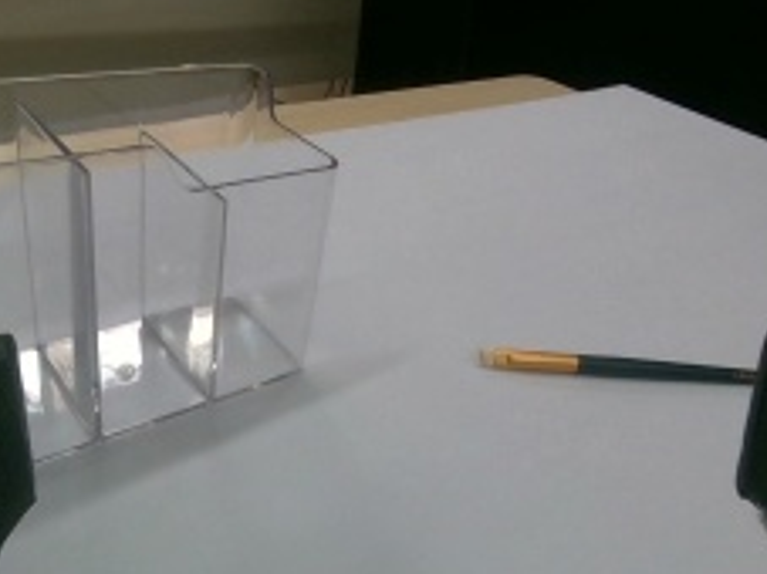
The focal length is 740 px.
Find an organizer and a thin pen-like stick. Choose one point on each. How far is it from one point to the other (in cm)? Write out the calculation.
Organizer: at (113, 197), depth ~ 19.2 cm
Thin pen-like stick: at (498, 356), depth ~ 30.0 cm
Difference across the image ~ 13.7 cm
Depth difference = 30.0 - 19.2 = 10.8 cm
Distance = sqrt(difference across the image**2 + depth difference**2) = sqrt(13.7**2 + 10.8**2) = 17.4 cm
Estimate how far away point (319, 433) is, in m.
0.257
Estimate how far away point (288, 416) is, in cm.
26.2
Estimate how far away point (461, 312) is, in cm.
33.4
